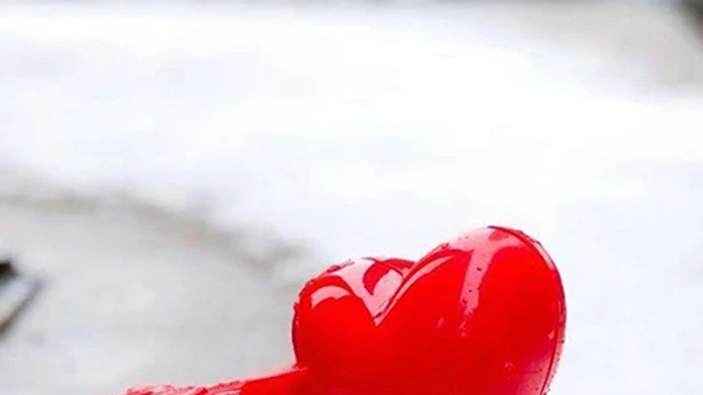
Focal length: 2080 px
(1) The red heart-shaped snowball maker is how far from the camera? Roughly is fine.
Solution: 510 millimetres
